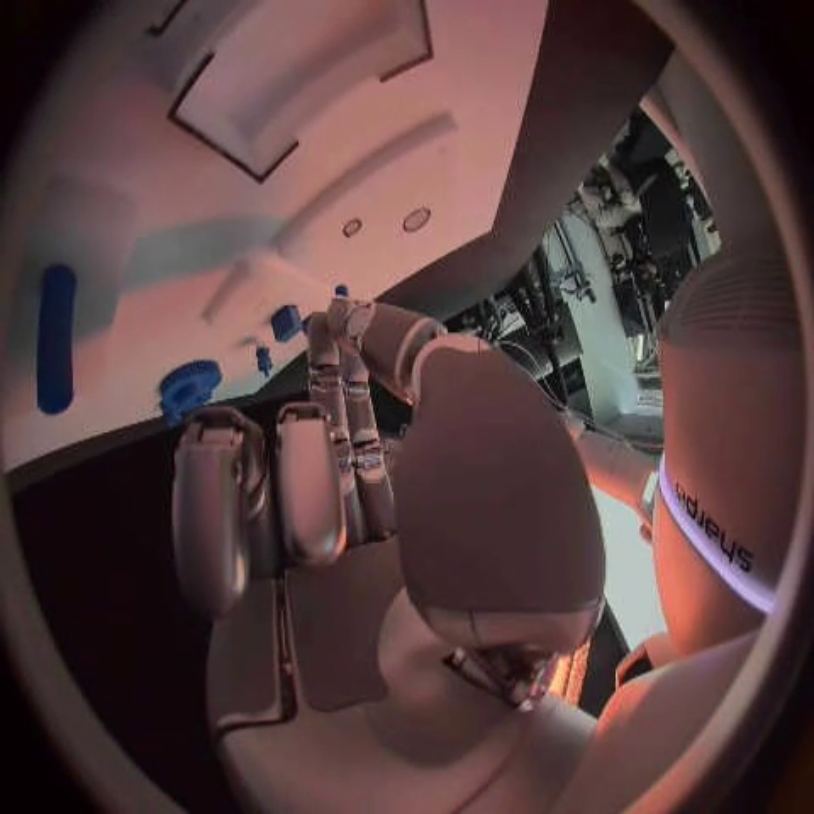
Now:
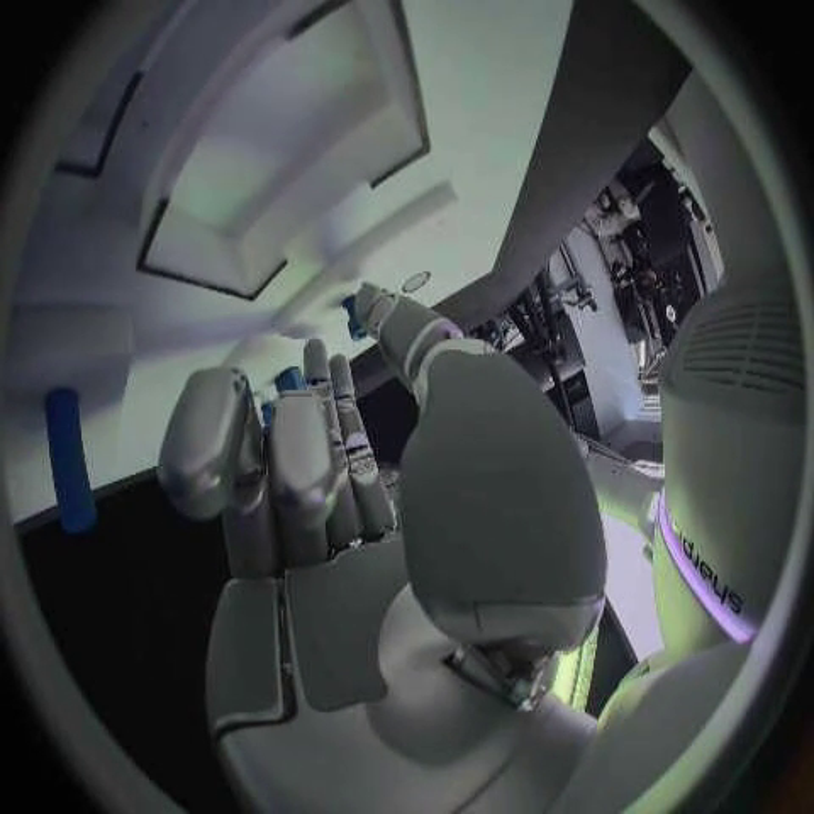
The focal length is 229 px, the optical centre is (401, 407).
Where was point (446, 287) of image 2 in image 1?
[446, 239]
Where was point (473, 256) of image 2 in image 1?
[473, 206]
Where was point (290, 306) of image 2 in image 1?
[293, 223]
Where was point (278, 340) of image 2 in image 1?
[280, 267]
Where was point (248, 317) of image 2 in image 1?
[252, 230]
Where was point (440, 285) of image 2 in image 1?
[440, 235]
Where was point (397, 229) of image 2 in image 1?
[401, 150]
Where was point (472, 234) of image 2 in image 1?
[472, 178]
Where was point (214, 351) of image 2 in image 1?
[213, 267]
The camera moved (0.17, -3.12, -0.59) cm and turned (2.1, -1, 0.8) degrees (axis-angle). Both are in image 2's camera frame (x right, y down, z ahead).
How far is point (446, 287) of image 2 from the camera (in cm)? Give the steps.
Same point in image 1: (446, 239)
Lens distortion: too large to triangulate
Depth by eye: about 21.0 cm
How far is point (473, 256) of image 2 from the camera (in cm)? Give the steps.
Same point in image 1: (473, 206)
Lens distortion: too large to triangulate
Depth by eye: about 17.4 cm
